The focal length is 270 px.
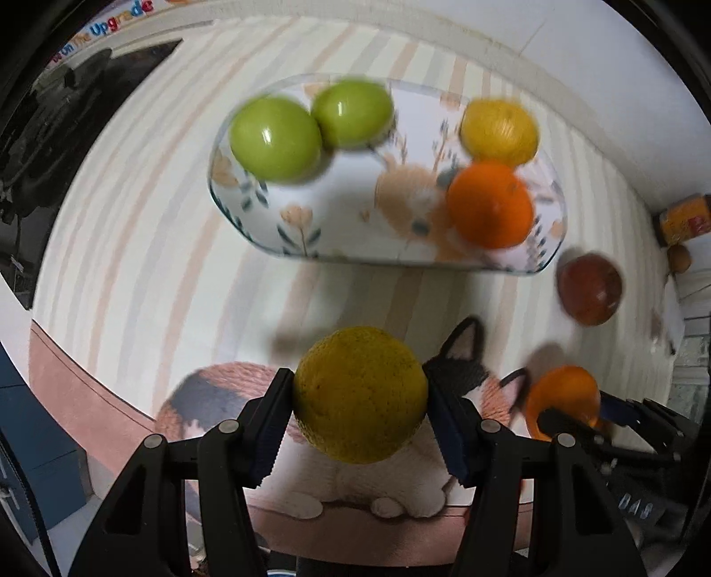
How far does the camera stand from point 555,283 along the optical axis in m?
0.20

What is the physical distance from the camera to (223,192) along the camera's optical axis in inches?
5.60

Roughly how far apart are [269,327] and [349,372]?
8.9 cm

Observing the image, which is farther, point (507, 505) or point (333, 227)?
point (333, 227)

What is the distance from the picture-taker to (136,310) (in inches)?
5.96

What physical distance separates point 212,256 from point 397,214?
0.13 metres

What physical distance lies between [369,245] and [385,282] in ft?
0.10

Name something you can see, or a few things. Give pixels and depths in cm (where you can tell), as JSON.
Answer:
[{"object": "orange", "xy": [489, 204], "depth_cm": 13.6}, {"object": "yellow-green citrus fruit", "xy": [360, 395], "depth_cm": 8.8}, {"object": "yellow box", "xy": [682, 222]}, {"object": "floral plate", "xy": [338, 240], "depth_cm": 15.8}, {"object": "cat-print mat", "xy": [400, 488], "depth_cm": 16.2}, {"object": "yellow lemon", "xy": [500, 131], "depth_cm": 14.0}]

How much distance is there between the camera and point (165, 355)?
0.498ft

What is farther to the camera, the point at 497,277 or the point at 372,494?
the point at 497,277

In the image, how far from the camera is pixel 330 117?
13.6 cm

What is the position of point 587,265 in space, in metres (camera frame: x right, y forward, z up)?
(0.182, 0.158, 0.029)

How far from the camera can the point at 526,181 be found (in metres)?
0.19

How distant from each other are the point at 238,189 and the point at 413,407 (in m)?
0.16

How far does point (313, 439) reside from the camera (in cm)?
9.6

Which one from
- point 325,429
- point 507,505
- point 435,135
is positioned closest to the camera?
point 507,505

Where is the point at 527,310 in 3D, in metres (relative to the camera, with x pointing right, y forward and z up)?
(0.137, 0.189, -0.007)

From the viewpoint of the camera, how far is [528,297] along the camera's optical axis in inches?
7.47
